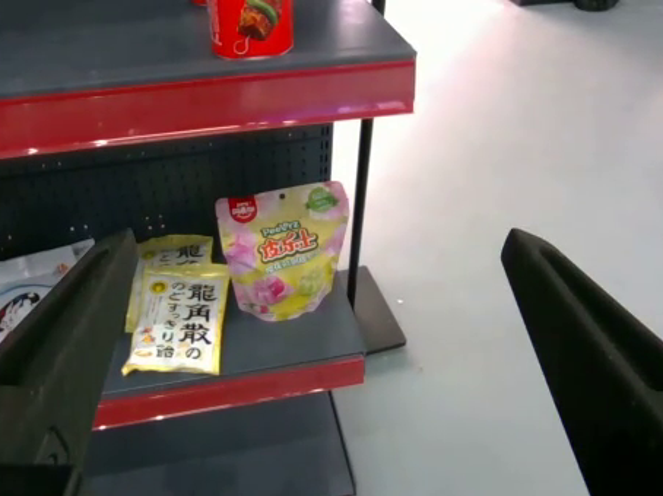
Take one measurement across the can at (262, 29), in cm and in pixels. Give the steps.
Real size: about 6.0 cm
Edges: (211, 29), (292, 29)
Apparent size = 292 - 211 = 81 px
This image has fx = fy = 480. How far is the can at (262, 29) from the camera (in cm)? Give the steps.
Distance = focal length * real size / apparent size = 480 * 6.0 / 81 = 35.6 cm
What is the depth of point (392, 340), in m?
1.29
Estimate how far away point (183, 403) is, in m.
0.65
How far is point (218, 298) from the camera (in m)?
0.72
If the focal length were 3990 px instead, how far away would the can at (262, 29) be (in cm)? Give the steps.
Distance = focal length * real size / apparent size = 3990 * 6.0 / 81 = 295.6 cm
